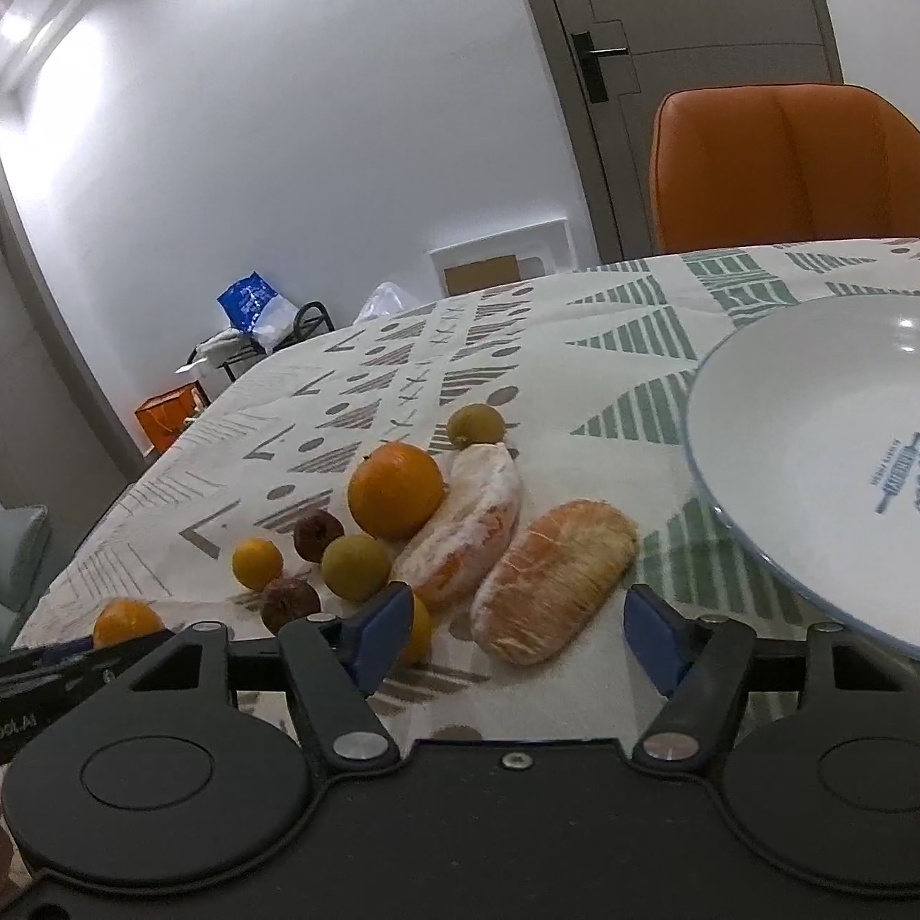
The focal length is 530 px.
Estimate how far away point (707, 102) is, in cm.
54.2
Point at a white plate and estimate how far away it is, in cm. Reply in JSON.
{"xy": [881, 445], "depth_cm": 18.0}
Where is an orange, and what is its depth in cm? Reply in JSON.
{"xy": [397, 483], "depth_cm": 21.4}
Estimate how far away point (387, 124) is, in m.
1.381
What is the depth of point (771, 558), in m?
0.118
